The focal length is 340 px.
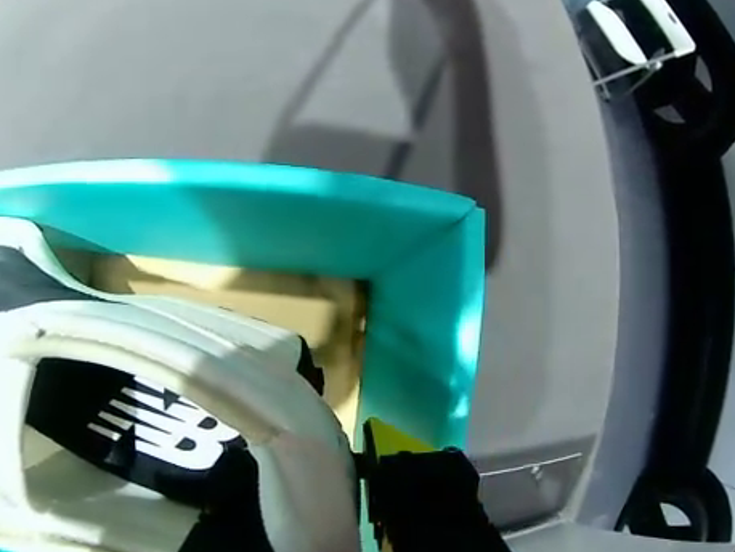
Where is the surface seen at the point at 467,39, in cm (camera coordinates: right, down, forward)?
(10.8, -25.3, 28.6)

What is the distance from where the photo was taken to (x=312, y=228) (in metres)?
0.129

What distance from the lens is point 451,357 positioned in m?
0.107

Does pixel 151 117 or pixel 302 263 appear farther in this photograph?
pixel 151 117

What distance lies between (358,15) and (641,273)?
5.672 feet

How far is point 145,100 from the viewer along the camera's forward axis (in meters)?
0.216

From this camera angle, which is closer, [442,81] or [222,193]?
[222,193]

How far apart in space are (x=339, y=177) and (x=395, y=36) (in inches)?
10.47

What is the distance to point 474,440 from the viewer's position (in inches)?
9.92

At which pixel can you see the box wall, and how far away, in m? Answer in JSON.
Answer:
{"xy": [424, 297], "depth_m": 0.136}

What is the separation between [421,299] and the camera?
0.139 metres

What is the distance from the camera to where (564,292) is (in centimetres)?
28.2

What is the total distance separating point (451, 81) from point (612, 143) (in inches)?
66.48

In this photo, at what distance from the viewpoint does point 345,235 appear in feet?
0.443

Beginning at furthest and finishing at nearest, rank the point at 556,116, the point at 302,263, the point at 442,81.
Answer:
1. the point at 556,116
2. the point at 442,81
3. the point at 302,263

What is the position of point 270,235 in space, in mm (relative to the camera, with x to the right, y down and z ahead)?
(-42, -18, 142)

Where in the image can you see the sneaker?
(97, 379)

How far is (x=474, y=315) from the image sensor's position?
0.348 feet

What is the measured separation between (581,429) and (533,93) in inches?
14.16
